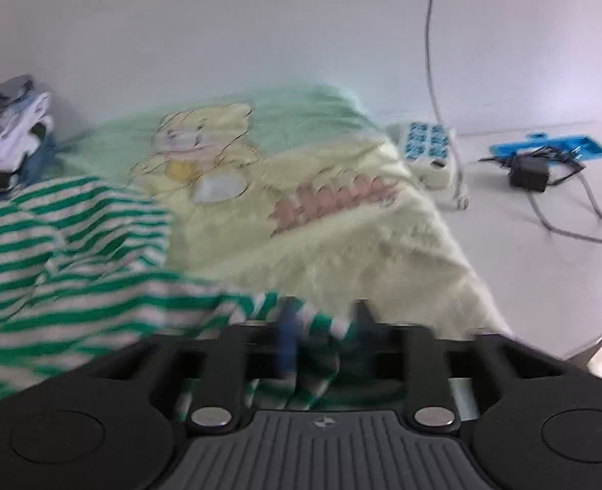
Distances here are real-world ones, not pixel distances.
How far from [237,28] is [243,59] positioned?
51mm

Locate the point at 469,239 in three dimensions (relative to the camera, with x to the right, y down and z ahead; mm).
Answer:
(219, -4, 464)

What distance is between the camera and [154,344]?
8.6 cm

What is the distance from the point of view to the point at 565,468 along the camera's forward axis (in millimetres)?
40

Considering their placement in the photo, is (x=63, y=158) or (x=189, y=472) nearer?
(x=189, y=472)

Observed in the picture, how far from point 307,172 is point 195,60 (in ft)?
0.996

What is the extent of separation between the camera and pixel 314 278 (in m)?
0.298

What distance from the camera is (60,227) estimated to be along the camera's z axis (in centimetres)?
34.0

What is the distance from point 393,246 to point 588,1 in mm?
754

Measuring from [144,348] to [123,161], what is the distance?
47.3cm

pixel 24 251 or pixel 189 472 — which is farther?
pixel 24 251

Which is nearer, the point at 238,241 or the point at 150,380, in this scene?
the point at 150,380

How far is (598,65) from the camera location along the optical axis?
61.0 centimetres

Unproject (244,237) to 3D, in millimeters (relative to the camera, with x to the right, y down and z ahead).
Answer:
(-51, -7, 341)

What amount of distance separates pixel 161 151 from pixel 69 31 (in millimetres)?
272

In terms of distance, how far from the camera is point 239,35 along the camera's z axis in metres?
0.518

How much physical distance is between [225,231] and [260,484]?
31.4 centimetres

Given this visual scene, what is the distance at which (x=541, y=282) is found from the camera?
0.398 m

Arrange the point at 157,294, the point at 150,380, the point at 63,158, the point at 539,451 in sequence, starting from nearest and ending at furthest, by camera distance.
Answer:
the point at 539,451 → the point at 150,380 → the point at 157,294 → the point at 63,158

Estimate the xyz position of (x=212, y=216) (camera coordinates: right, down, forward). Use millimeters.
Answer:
(-87, -27, 369)

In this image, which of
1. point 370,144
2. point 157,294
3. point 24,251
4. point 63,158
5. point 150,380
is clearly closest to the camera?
point 150,380

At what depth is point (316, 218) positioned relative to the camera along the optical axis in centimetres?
34.4

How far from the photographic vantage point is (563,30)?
0.552 meters
